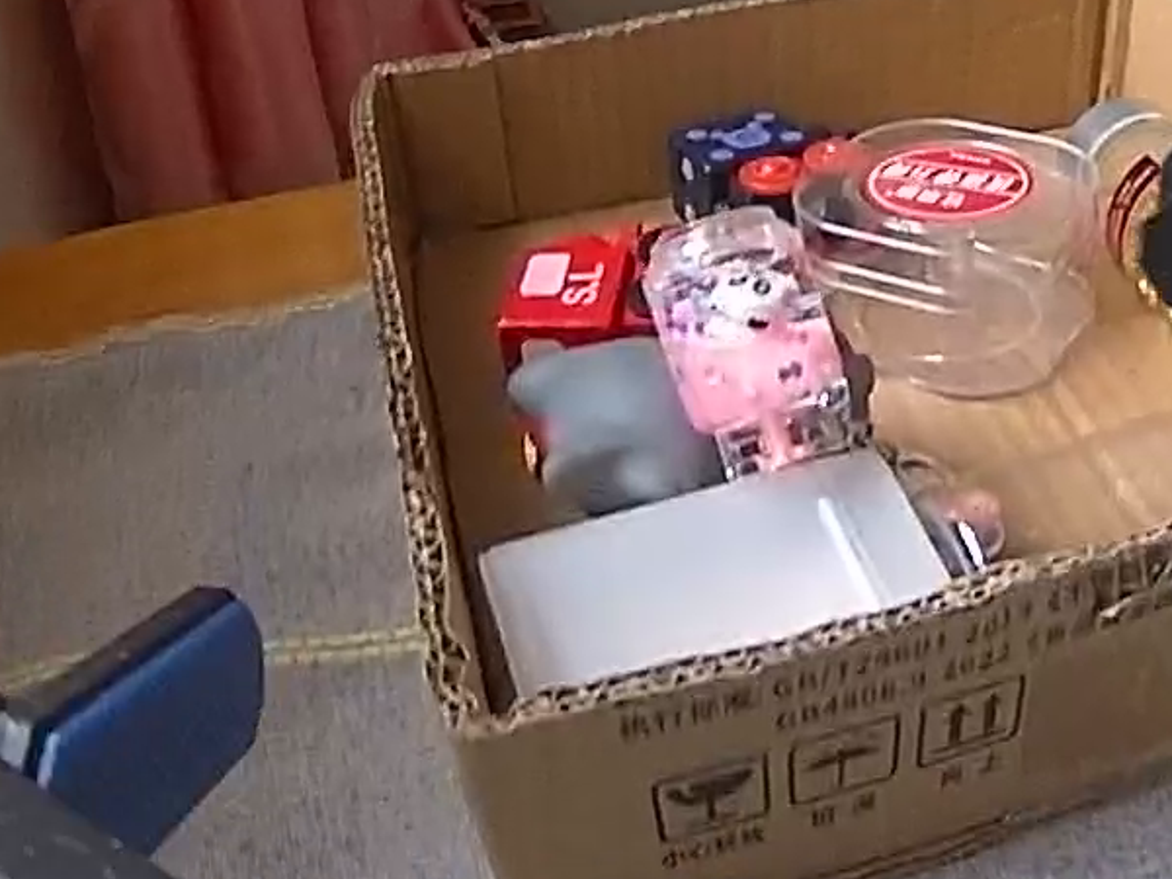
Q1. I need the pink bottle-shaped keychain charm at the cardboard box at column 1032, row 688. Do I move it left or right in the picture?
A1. Right

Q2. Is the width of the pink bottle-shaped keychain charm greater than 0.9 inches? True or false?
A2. True

